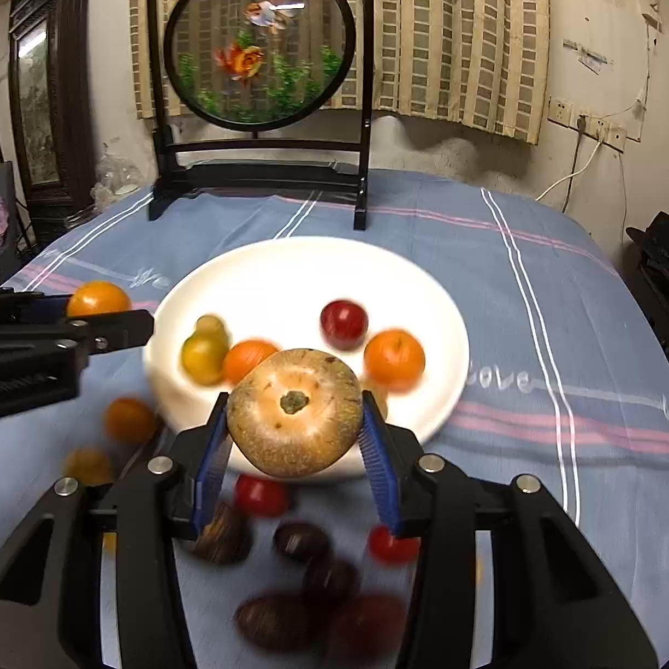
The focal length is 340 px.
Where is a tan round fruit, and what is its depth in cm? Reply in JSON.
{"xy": [294, 416], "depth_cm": 9.5}
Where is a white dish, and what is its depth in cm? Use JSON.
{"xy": [270, 290], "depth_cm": 32.9}
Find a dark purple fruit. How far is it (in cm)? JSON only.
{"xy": [300, 542], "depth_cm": 14.7}
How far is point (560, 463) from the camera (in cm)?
17.2
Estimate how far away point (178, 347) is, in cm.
26.6
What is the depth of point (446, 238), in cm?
40.7
